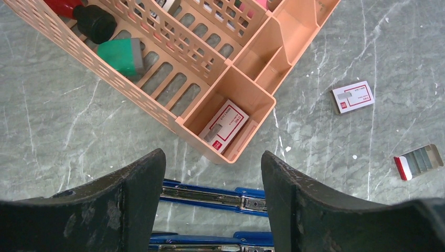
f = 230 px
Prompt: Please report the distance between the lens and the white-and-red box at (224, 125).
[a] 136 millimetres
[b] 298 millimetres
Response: b

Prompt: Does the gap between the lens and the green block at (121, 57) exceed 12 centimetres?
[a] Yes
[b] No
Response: a

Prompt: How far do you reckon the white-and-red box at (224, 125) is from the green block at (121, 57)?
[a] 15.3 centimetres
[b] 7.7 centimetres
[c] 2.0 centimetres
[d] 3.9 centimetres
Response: a

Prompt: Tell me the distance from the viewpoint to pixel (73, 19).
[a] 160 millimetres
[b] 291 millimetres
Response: b

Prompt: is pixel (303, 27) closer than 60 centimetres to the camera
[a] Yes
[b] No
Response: a

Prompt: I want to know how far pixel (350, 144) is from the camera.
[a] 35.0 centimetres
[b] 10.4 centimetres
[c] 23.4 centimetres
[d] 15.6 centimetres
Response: a

